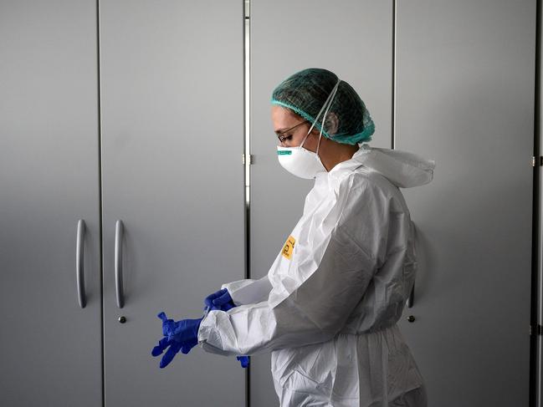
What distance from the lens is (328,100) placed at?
4.11ft

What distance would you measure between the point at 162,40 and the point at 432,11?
1.01 metres

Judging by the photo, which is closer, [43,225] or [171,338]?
[171,338]

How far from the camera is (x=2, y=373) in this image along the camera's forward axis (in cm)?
184

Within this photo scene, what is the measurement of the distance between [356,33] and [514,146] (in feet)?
2.38

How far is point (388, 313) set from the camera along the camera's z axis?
117cm

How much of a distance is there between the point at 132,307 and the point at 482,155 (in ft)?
4.73

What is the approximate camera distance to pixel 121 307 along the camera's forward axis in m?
1.81

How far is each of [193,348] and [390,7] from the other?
4.89 feet

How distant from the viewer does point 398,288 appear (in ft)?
3.75

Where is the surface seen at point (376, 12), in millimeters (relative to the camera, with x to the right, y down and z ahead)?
(392, -712, 1769)

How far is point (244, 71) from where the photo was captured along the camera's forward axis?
1.81 metres

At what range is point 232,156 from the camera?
1812 millimetres

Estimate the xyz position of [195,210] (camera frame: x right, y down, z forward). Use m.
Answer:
(-0.29, 0.03, 1.82)

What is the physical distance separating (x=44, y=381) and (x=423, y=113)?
1.78 meters

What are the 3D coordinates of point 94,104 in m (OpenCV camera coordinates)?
(-0.67, -0.38, 1.81)

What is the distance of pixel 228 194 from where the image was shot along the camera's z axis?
1818mm

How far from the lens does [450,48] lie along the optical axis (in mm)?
1762

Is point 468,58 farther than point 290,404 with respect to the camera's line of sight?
Yes

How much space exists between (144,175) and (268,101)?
0.55 meters
